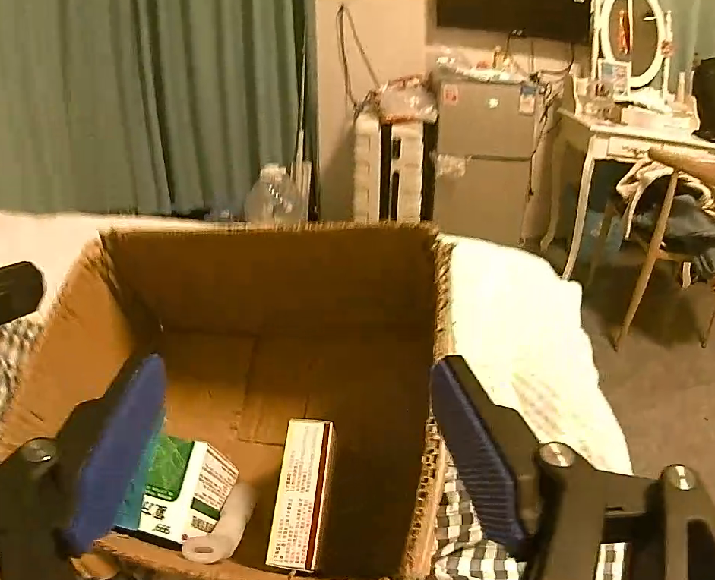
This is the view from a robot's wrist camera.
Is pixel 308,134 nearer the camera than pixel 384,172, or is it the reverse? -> Pixel 384,172
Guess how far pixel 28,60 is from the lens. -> 1.167 m
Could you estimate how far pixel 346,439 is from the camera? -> 0.350 m
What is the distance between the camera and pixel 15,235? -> 0.593 m
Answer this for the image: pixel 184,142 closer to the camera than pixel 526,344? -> No
